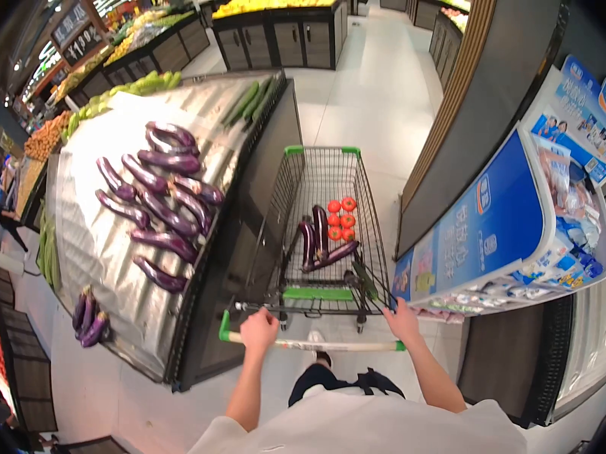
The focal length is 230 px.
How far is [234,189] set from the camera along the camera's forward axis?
83.4cm

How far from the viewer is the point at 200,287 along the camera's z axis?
0.738 m

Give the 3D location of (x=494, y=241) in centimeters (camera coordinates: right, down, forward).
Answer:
(47.6, 3.3, 43.5)

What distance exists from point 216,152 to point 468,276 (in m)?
0.992

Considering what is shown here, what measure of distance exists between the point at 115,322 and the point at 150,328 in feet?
0.739

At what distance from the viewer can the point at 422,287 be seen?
896mm

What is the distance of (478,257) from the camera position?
504 millimetres

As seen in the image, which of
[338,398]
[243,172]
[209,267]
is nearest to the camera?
[338,398]

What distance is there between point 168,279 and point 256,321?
0.318 metres

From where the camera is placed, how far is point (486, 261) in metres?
0.462

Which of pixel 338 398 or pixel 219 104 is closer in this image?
pixel 338 398

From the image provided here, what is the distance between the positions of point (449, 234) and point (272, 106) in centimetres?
95.8

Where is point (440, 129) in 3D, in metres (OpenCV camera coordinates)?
(0.632, -0.453, 0.870)

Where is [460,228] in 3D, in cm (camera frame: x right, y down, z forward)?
(51.8, 0.2, 64.0)

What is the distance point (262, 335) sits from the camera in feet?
1.794

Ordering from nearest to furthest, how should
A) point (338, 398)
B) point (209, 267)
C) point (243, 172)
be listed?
point (338, 398) → point (209, 267) → point (243, 172)

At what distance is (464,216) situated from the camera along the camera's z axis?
2.049ft

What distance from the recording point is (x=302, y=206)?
1.251 meters

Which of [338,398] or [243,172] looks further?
[243,172]

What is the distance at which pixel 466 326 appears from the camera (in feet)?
3.958

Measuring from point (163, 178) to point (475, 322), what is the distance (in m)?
1.911

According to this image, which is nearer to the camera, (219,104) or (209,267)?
(209,267)

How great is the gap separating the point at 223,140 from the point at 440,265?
0.989 m
